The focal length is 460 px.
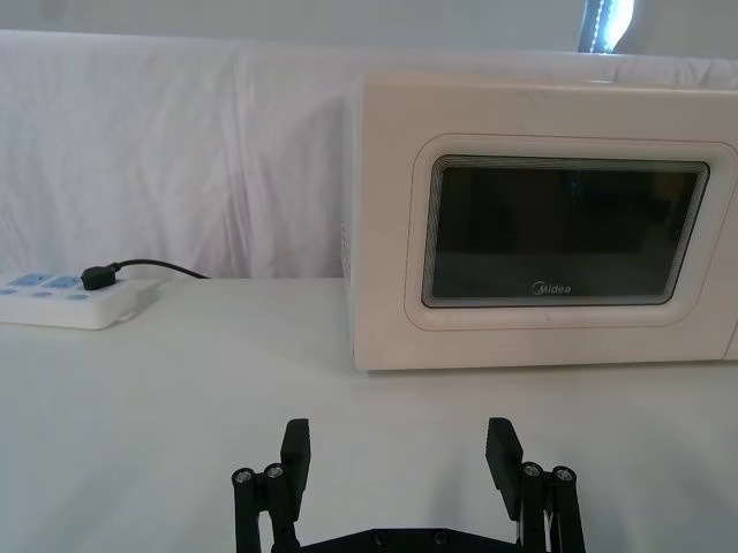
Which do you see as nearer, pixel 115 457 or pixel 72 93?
pixel 115 457

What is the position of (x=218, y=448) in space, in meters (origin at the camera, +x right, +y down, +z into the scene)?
(-0.109, 0.122, 0.320)

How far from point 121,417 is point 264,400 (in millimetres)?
108

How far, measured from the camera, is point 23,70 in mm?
562

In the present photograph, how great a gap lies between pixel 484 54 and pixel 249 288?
0.44m

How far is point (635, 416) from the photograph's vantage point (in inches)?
14.25

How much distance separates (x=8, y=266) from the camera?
64.5 centimetres

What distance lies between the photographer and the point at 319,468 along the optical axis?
0.30 meters

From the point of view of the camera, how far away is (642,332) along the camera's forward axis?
1.341ft

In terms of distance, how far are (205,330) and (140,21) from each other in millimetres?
570

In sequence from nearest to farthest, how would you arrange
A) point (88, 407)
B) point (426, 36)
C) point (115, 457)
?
point (115, 457) → point (88, 407) → point (426, 36)

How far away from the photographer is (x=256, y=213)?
0.66m

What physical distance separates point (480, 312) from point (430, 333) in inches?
1.78

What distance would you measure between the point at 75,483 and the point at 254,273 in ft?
1.39

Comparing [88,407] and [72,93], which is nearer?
[88,407]

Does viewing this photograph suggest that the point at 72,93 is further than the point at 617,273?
Yes

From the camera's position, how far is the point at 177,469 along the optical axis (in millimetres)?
301

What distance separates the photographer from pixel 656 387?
399 millimetres

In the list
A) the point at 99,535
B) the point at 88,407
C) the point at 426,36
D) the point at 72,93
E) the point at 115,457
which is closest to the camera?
the point at 99,535

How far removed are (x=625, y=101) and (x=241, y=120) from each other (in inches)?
18.21

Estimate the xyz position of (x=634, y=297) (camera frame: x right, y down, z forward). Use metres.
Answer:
(0.232, 0.019, 0.402)

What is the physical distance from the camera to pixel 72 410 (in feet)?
1.16

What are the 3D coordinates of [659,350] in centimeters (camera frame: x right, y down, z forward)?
(26.5, 6.9, 41.9)
